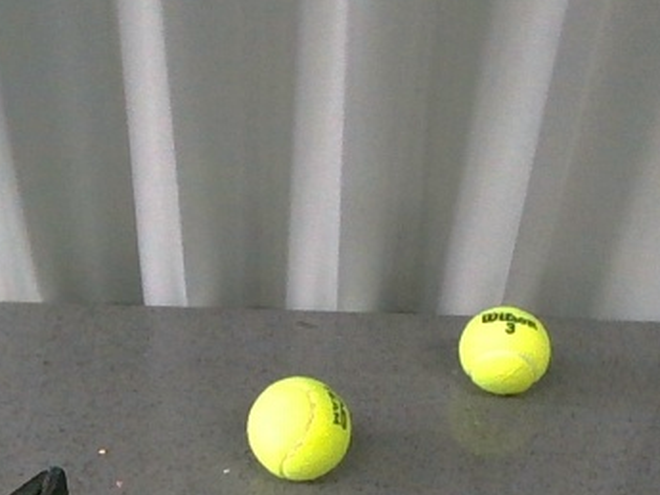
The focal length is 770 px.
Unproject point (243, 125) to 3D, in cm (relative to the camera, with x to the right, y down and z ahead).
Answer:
(-7.3, -10.1, 65.9)

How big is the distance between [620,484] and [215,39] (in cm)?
44.9

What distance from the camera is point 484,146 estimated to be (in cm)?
66.0

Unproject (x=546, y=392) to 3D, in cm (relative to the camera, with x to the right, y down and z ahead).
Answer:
(17.5, 11.8, 61.4)

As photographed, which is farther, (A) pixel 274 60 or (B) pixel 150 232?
(B) pixel 150 232

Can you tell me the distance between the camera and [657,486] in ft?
1.696

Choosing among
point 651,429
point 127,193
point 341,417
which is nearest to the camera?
point 341,417

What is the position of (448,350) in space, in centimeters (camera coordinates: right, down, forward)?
(10.3, 9.1, 66.3)

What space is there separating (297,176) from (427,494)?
29.7 centimetres

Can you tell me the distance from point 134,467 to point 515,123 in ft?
1.321

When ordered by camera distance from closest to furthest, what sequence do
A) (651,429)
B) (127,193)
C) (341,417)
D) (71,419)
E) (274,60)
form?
1. (341,417)
2. (71,419)
3. (651,429)
4. (274,60)
5. (127,193)

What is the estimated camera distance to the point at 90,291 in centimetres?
73.2

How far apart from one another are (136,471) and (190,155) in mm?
272

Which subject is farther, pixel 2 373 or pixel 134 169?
pixel 134 169

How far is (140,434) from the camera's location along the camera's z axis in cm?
52.5

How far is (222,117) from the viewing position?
0.649 metres

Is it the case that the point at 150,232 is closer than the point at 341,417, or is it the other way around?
the point at 341,417

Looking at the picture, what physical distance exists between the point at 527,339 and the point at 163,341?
0.298 metres

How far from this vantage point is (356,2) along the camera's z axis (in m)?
0.599

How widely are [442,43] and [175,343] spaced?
0.328 metres

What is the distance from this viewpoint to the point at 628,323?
0.735m

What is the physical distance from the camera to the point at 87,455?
0.502 metres

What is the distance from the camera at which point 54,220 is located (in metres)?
0.687
